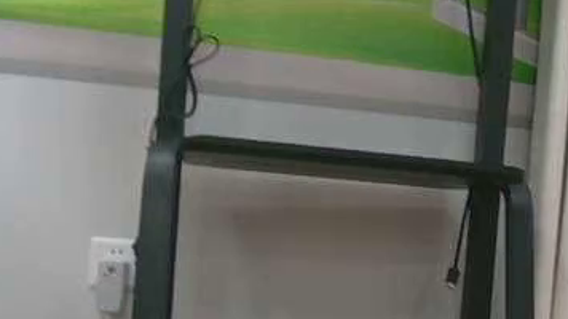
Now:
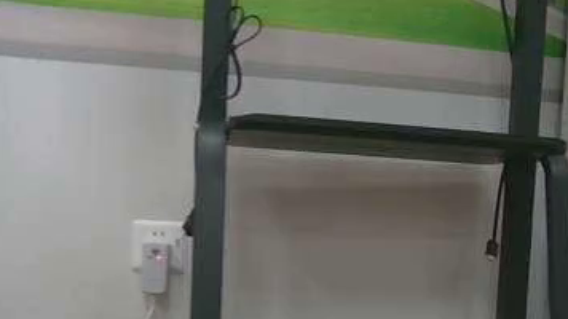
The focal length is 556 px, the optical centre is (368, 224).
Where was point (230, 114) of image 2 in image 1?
[187, 133]
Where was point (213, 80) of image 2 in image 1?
[170, 98]
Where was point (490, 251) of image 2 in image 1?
[451, 278]
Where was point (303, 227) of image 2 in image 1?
[264, 248]
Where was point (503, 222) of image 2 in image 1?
[466, 250]
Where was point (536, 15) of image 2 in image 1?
[504, 41]
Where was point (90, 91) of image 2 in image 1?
[50, 107]
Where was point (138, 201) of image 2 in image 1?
[95, 218]
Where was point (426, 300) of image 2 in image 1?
out of view
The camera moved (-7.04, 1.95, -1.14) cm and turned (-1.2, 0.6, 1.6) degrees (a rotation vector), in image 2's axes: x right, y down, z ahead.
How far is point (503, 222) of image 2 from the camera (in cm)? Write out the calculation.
Match in image 1: (466, 250)
Lens distortion: small
Corrected for the turn = (466, 250) rotated by (1.2, -0.6, -1.6) degrees = (460, 236)
Disparity in x = 460 - 503 = -43 px
Pixels from centre = 460 - 368 = 92 px
Depth = (focal length · move right - pixels from centre · move ahead) / disparity = (556 · (-7.04) - 92 · (-1.14)) / (-43) = (-3914.24 - (-104.88)) / (-43) = -3809.36 / (-43) = 88.6 cm
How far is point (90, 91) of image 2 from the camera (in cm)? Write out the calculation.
Match in image 1: (50, 107)
Lens distortion: small
Corrected for the turn = (50, 107) rotated by (1.2, -0.6, -1.6) degrees = (37, 103)
Disparity in x = 37 - 90 = -53 px
Pixels from centre = 37 - 368 = -331 px
Depth = (focal length · move right - pixels from centre · move ahead) / disparity = (556 · (-7.04) - (-331) · (-1.14)) / (-53) = (-3914.24 - 377.34) / (-53) = -4291.58 / (-53) = 81.0 cm
